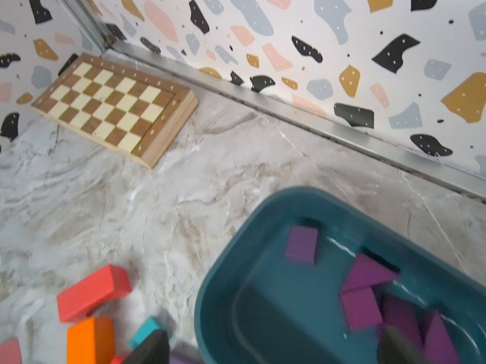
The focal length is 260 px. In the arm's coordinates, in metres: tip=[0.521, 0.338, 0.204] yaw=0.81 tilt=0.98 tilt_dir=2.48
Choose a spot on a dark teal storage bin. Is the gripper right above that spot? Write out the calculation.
Dark teal storage bin: at (281, 351)
Spot straight below the gripper: (301, 346)
Offset right in the picture ≈ -0.018 m
Offset up in the picture ≈ -0.004 m
Picture right, in the arm's axes = (cos(yaw), sin(yaw)) = (cos(0.81), sin(0.81)) = (0.689, 0.724)
Picture up, in the arm's axes = (-sin(yaw), cos(yaw)) = (-0.724, 0.689)
Move = offset right * picture right + offset up * picture up = -0.018 * (0.689, 0.724) + (-0.004) * (-0.724, 0.689) = (-0.010, -0.016) m
Goal = tip + move = (0.521, 0.338) + (-0.010, -0.016) = (0.511, 0.322) m
Distance to move = sqrt((-0.010)^2 + (-0.016)^2) = 0.019 m
Lined up (within 0.02 m)? 0.019 < 0.02, so yes
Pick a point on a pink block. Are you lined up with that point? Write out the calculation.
Pink block: at (358, 301)
Spot straight below the gripper: (301, 346)
Offset right in the picture ≈ 0.054 m
Offset up in the picture ≈ 0.033 m
Picture right, in the arm's axes = (cos(yaw), sin(yaw)) = (cos(0.81), sin(0.81)) = (0.689, 0.724)
Picture up, in the arm's axes = (-sin(yaw), cos(yaw)) = (-0.724, 0.689)
Move = offset right * picture right + offset up * picture up = 0.054 * (0.689, 0.724) + 0.033 * (-0.724, 0.689) = (0.013, 0.062) m
Goal = tip + move = (0.521, 0.338) + (0.013, 0.062) = (0.534, 0.400) m
Distance to move = sqrt(0.013^2 + 0.062^2) = 0.063 m
Lined up (within 0.02 m)? 0.063 >= 0.02, so no
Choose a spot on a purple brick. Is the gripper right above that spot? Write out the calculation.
Purple brick: at (302, 235)
Spot straight below the gripper: (301, 346)
Offset right in the picture ≈ 0.007 m
Offset up in the picture ≈ 0.092 m
Picture right, in the arm's axes = (cos(yaw), sin(yaw)) = (cos(0.81), sin(0.81)) = (0.689, 0.724)
Picture up, in the arm's axes = (-sin(yaw), cos(yaw)) = (-0.724, 0.689)
Move = offset right * picture right + offset up * picture up = 0.007 * (0.689, 0.724) + 0.092 * (-0.724, 0.689) = (-0.062, 0.068) m
Goal = tip + move = (0.521, 0.338) + (-0.062, 0.068) = (0.459, 0.406) m
Distance to move = sqrt((-0.062)^2 + 0.068^2) = 0.092 m
Lined up (within 0.02 m)? 0.092 >= 0.02, so no
